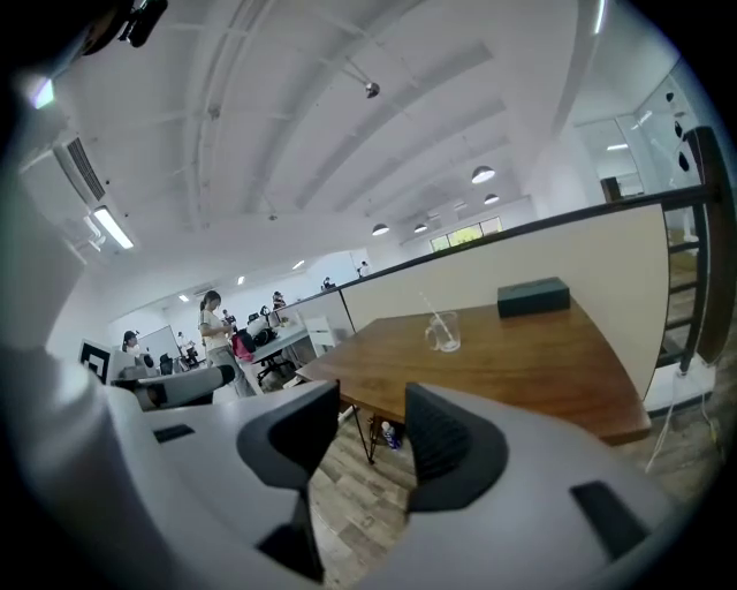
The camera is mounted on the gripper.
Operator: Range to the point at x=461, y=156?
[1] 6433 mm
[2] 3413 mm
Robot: 2
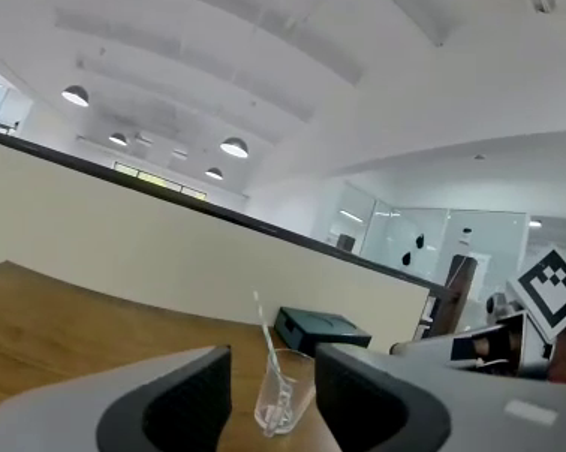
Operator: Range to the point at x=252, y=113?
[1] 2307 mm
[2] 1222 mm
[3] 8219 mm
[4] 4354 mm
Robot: 4
